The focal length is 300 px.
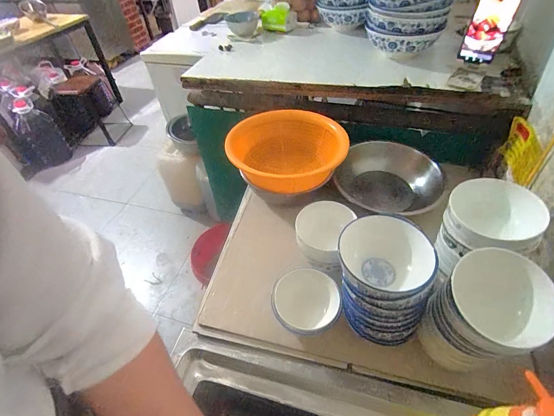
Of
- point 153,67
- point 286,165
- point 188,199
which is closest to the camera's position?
point 286,165

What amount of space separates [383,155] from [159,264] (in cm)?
133.0

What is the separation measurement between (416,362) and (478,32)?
2.390 ft

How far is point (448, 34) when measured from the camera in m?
1.020

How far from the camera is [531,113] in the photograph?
2.218ft

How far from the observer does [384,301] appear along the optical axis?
385 millimetres

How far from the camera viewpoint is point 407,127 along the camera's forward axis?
0.848 m

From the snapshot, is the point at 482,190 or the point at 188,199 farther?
the point at 188,199

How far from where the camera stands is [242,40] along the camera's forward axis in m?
1.067

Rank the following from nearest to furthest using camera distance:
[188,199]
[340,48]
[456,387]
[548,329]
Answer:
1. [548,329]
2. [456,387]
3. [340,48]
4. [188,199]

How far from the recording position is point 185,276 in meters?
1.580

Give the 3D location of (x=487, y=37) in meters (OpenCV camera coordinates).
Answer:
(0.476, -0.384, 0.676)

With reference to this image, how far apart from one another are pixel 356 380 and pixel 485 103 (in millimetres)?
690

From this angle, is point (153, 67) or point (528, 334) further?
point (153, 67)

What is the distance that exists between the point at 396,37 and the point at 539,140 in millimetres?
416

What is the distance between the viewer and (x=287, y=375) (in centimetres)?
54.1

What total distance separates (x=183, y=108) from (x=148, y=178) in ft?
1.934

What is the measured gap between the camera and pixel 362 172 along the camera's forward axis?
852mm

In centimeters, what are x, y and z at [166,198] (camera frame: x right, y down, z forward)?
(-70.8, -5.9, 190.4)

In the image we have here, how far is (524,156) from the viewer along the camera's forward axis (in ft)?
2.227

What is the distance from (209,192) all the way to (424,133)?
1127 millimetres

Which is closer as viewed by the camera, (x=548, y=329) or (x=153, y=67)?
(x=548, y=329)

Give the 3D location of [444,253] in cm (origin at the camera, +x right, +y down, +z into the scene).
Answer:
(28.3, 7.7, 50.5)
